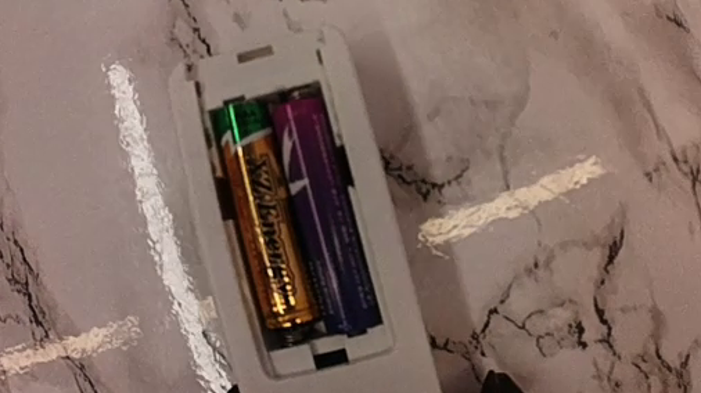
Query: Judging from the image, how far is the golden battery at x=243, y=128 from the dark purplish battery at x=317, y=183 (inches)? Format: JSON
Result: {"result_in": 0.7}
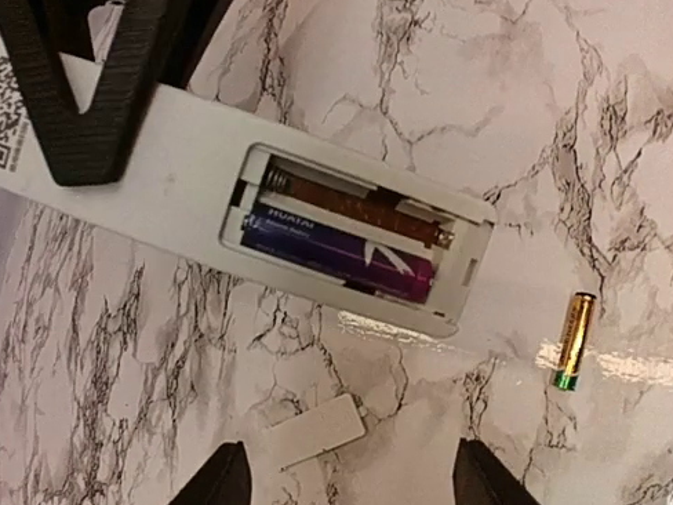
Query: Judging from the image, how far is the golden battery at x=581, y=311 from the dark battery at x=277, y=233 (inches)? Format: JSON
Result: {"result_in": 5.7}
